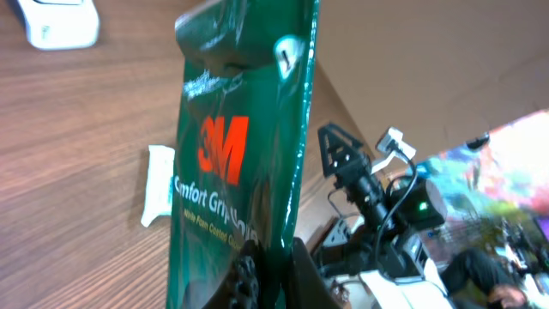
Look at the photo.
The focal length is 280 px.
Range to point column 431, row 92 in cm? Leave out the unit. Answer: 79.9
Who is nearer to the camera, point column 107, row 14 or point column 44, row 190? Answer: point column 44, row 190
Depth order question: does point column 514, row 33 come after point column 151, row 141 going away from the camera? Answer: yes
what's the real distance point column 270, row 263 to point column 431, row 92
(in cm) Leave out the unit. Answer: 86.7
